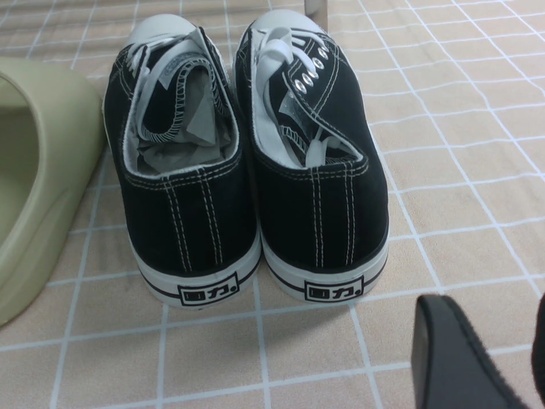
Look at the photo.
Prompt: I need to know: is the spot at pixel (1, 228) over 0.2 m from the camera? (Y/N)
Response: Y

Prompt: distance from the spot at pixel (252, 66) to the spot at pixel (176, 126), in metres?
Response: roughly 0.055 m

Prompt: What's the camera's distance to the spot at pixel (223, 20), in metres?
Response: roughly 0.537 m

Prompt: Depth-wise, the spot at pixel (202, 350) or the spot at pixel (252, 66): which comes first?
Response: the spot at pixel (202, 350)

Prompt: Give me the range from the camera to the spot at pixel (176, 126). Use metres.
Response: roughly 0.291 m

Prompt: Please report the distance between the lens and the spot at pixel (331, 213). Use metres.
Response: roughly 0.228 m

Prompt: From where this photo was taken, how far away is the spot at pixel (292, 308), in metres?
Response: roughly 0.265 m

